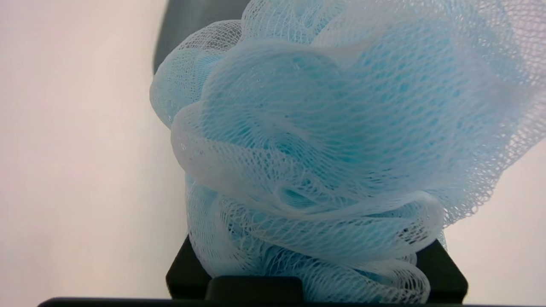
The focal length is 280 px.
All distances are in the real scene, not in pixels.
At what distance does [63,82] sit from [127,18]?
0.08 meters

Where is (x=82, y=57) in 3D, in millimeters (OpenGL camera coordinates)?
(-172, 87, -245)

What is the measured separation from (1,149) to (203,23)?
0.697 ft

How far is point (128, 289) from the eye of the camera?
0.773 ft

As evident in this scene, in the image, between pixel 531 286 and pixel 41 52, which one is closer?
pixel 531 286

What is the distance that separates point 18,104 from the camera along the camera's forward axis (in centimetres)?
24.6

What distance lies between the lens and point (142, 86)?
0.24m

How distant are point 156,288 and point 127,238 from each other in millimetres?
50

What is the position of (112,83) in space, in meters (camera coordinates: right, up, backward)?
(-0.144, 0.063, -0.242)

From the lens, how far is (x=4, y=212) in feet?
0.80

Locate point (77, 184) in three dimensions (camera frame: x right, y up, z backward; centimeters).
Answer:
(-17.3, -2.6, -24.1)

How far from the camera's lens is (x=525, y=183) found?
22.3 cm

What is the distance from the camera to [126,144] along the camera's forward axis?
0.24 metres

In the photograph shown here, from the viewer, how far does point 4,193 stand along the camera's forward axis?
24.4cm

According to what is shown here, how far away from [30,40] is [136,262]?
221 mm

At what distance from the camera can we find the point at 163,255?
0.23 metres

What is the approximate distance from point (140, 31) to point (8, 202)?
192mm

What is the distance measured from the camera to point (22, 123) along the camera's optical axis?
0.805 ft

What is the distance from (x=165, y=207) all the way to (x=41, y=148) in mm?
125

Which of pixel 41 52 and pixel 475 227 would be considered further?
pixel 41 52
